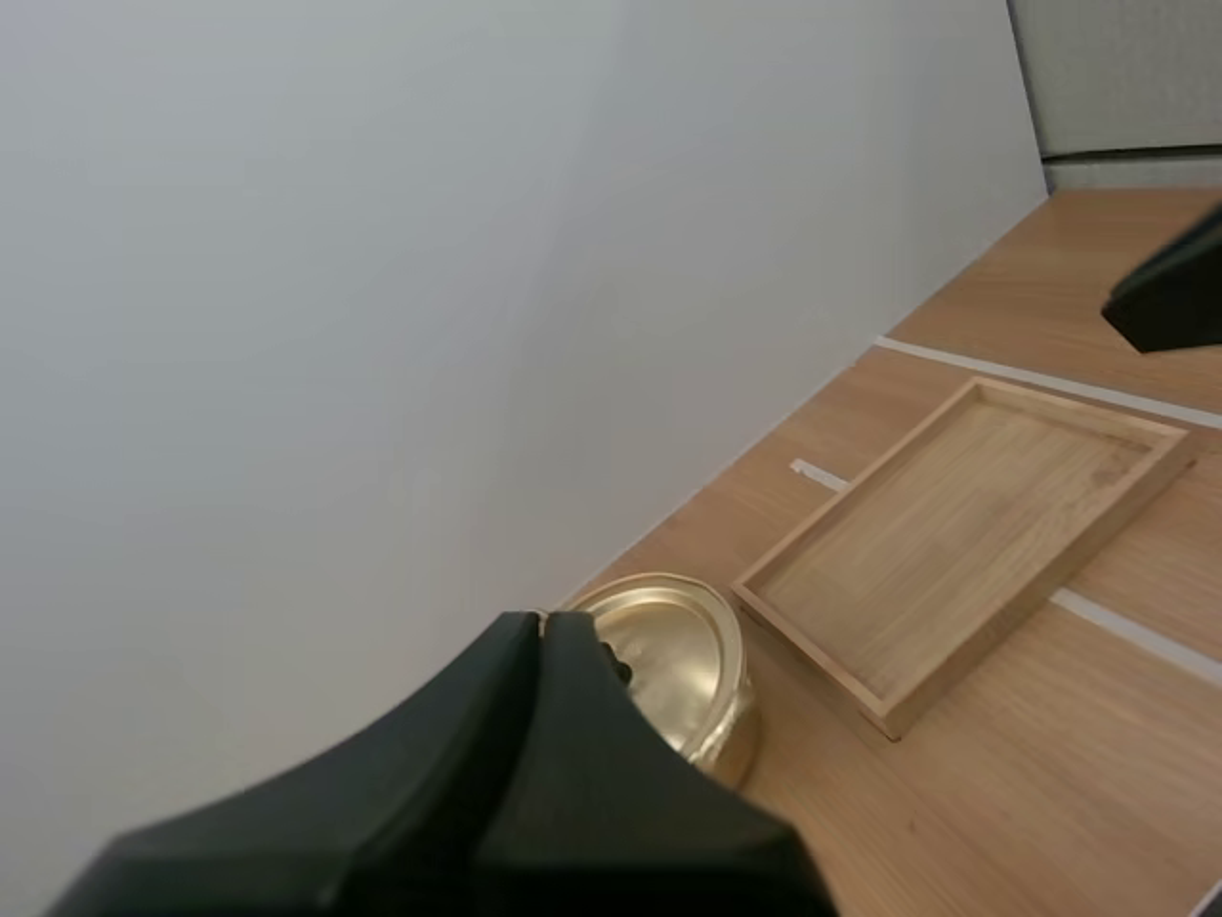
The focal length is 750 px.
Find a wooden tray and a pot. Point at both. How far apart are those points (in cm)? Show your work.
Wooden tray: at (965, 541), depth ≈ 48.9 cm
Pot: at (669, 665), depth ≈ 44.6 cm
Gap in the image plane ≈ 21.0 cm
Depth gap = 48.9 − 44.6 = 4.3 cm
Distance = √(gap in the image plane² + depth gap²) = √(21.0² + 4.3²) = 21.4 cm
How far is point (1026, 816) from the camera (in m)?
0.358
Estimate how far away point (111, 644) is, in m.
0.508
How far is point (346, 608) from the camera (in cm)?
57.6
